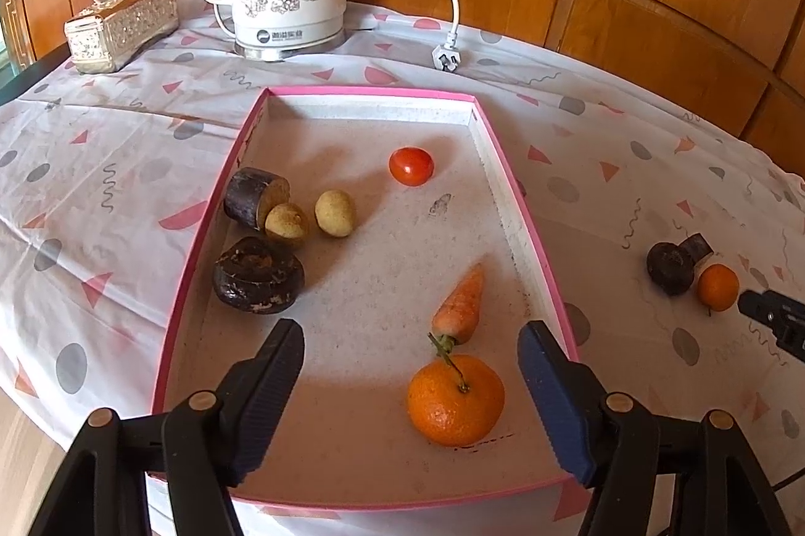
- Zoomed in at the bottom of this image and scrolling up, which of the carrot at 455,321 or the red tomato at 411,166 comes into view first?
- the carrot
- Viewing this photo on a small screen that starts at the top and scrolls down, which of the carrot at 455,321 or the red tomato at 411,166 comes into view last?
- the carrot
